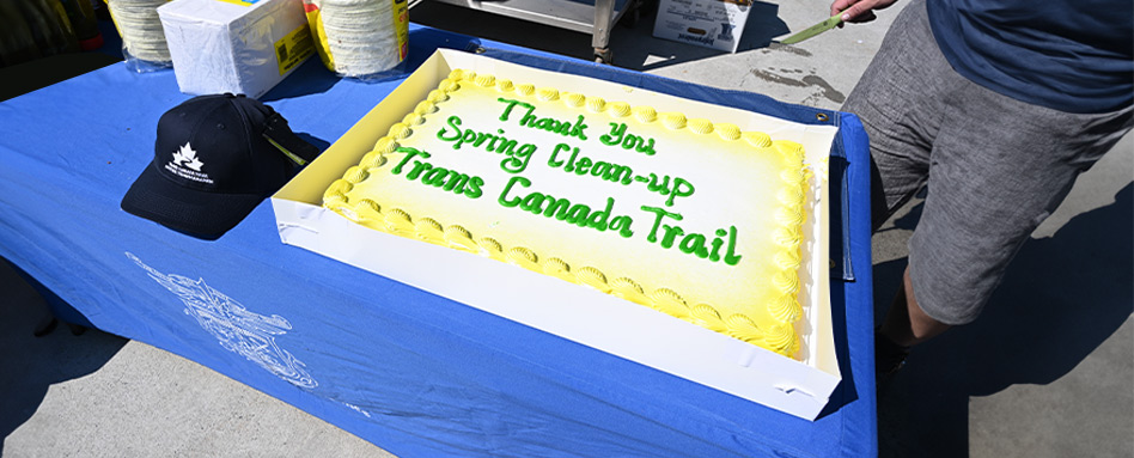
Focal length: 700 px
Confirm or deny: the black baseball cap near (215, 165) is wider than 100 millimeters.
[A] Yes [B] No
[A] Yes
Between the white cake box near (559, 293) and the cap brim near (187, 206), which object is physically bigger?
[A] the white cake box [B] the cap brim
[A] the white cake box
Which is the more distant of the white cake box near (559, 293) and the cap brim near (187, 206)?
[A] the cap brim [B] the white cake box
[A] the cap brim
